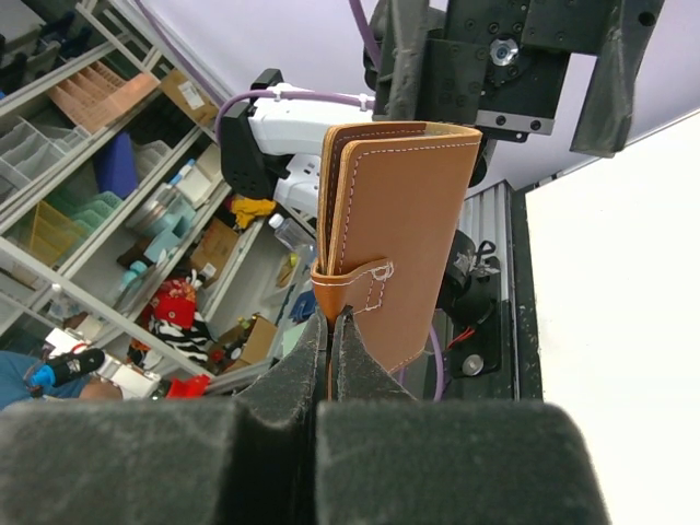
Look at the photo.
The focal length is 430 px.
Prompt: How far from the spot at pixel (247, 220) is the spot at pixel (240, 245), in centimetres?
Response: The distance is about 20.3 centimetres.

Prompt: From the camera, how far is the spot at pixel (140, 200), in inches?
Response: 91.9 inches.

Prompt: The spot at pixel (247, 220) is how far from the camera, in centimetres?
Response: 296.0 centimetres or so.

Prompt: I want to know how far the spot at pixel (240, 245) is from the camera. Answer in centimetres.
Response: That's 286.6 centimetres.

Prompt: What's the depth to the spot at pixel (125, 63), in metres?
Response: Its depth is about 2.627 metres.

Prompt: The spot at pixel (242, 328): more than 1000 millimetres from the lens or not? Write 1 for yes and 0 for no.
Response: 1

